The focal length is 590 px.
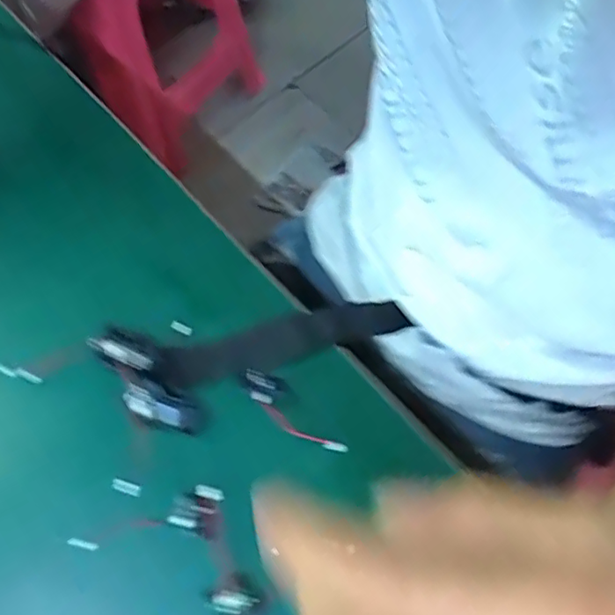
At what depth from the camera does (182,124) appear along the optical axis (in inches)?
45.77

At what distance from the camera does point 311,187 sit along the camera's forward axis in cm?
127.8

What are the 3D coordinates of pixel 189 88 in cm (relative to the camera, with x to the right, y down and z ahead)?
(-23.1, -42.8, 115.9)

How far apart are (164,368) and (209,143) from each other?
0.967m

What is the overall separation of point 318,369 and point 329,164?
39.32 inches

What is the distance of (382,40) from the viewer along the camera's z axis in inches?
12.77

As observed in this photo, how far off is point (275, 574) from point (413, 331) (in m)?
0.206

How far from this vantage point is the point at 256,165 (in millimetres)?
1228

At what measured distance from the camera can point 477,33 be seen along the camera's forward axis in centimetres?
27.3

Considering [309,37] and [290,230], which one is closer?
[290,230]

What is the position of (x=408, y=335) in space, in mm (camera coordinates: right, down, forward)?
(75, 21, 440)

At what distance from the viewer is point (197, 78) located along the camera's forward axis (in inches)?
46.38

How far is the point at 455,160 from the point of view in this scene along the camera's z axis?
352 mm

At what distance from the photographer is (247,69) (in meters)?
1.366

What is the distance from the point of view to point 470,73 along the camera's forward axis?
0.288 metres

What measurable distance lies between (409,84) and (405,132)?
3.2cm

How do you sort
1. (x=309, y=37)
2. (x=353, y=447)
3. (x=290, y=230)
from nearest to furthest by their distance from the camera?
1. (x=353, y=447)
2. (x=290, y=230)
3. (x=309, y=37)

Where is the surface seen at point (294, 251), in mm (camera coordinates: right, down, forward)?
(-12, -50, 525)

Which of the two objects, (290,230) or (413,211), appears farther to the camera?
(290,230)

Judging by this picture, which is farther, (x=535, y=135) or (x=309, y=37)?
(x=309, y=37)

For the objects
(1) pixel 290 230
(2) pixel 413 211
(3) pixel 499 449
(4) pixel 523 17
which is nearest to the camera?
(4) pixel 523 17

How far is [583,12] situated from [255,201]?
990mm

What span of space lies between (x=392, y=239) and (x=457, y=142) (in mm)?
98
